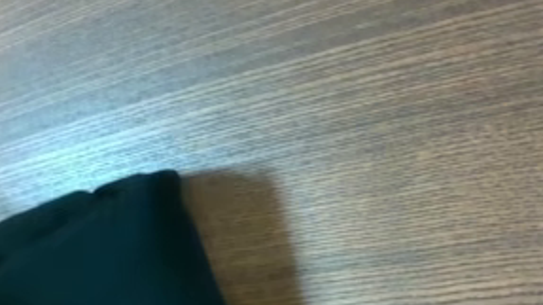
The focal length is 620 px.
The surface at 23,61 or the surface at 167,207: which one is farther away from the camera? surface at 23,61
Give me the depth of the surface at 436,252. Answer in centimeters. 25.5
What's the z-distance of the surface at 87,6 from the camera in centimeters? 34.3
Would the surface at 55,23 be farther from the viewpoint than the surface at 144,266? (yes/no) yes
